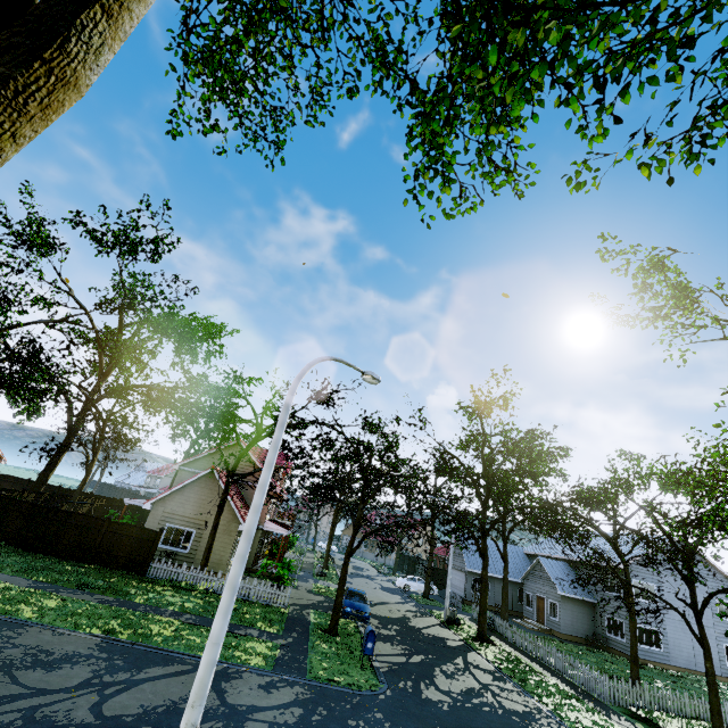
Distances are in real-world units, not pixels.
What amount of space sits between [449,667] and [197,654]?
38.6ft

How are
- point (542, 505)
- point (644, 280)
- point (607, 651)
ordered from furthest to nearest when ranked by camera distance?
point (607, 651) → point (542, 505) → point (644, 280)

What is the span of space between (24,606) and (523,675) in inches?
856

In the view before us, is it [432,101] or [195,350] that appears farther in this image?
[195,350]

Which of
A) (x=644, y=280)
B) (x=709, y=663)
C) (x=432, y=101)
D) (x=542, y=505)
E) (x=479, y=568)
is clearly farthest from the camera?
(x=479, y=568)

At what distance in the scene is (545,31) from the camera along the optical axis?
13.4 ft

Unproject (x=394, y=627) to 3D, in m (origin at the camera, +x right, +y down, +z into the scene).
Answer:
(1.86, 16.28, 22.50)

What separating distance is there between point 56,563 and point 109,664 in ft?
37.8

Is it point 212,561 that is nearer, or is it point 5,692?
point 5,692

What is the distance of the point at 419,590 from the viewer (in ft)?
130

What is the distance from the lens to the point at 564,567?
3441 cm

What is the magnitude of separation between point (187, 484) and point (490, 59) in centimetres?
2781

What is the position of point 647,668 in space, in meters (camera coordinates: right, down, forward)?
(19.91, 21.34, 25.53)

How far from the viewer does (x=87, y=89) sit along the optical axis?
200 inches

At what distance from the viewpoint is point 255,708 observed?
10039mm

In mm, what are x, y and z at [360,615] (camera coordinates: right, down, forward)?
(-229, 14482, 20922)

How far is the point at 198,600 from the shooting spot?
1789 centimetres

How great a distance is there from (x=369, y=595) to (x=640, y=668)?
19.7m

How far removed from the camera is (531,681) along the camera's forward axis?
1734 cm

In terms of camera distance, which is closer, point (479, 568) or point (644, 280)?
point (644, 280)

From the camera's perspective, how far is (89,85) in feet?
16.8

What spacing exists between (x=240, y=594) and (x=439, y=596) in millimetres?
27528

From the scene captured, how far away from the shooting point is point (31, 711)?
793cm
